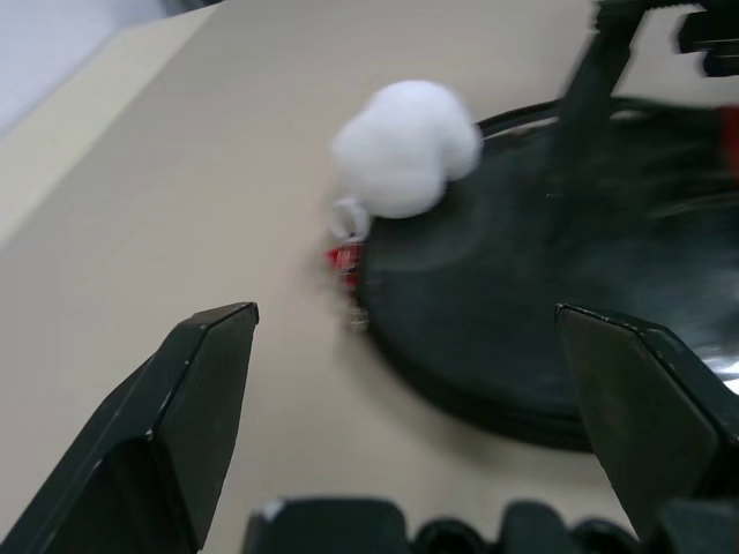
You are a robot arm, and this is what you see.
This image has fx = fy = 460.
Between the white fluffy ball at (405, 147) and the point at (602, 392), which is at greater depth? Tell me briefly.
The white fluffy ball at (405, 147) is more distant.
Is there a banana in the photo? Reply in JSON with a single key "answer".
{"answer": "no"}
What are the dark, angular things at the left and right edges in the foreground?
They are the jaws of the gripper.
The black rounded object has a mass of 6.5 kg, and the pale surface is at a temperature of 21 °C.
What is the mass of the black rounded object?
The black rounded object has a mass of 6.5 kg.
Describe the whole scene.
The photo looks down at a pale, cream-coloured surface, with two dark gripper jaws reaching in from the left and right. A rounded black object with a shiny surface lies on the right, with a fluffy white item at its edge and something small and red just below that. Much of the view is slightly blurry.
